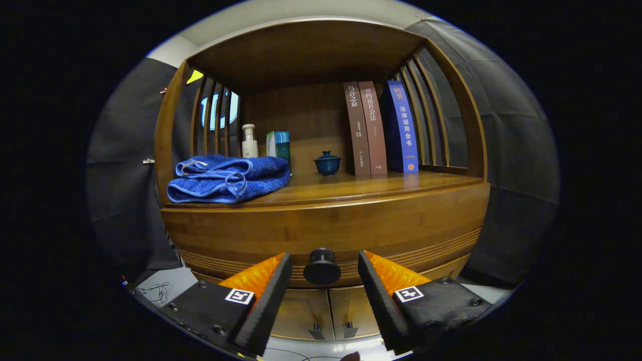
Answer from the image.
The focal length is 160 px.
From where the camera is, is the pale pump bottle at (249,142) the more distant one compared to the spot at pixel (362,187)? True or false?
true
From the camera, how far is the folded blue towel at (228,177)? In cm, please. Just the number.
16.4
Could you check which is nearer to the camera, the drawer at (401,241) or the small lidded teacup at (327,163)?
drawer
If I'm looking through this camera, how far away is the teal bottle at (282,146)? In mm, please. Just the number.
397
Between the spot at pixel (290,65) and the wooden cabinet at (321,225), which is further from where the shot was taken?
spot at pixel (290,65)
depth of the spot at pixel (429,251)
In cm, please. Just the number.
16.7
